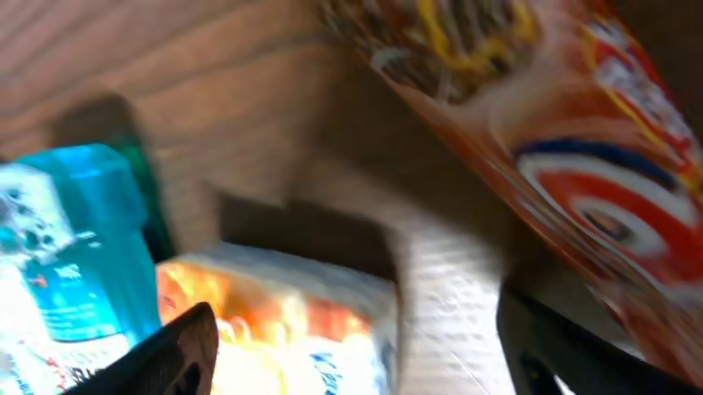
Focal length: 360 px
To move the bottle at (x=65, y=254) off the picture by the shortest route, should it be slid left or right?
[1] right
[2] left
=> 2
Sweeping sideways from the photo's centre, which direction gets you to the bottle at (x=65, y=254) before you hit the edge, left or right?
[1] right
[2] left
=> 2
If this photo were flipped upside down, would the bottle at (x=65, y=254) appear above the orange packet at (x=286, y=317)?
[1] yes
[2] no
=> 2
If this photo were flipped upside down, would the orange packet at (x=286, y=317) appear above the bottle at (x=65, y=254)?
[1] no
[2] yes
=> 2
